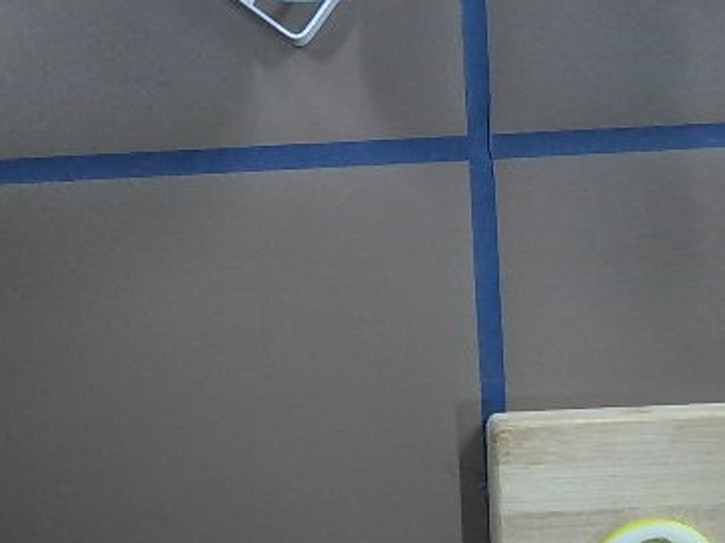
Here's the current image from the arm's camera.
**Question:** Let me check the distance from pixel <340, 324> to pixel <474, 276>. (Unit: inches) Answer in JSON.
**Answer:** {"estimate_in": 2.2}

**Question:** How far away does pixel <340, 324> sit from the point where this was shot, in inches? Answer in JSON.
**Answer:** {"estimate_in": 14.5}

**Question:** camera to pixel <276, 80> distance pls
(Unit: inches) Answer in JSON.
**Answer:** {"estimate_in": 14.5}

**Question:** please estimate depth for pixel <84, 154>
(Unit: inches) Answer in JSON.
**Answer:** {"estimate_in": 14.5}

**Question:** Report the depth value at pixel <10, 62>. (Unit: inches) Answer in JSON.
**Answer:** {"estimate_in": 14.5}

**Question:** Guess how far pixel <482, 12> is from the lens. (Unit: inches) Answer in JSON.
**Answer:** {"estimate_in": 14.4}

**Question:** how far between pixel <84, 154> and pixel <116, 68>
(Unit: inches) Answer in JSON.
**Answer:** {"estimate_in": 1.4}

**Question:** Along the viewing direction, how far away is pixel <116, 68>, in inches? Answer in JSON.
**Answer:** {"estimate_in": 14.5}

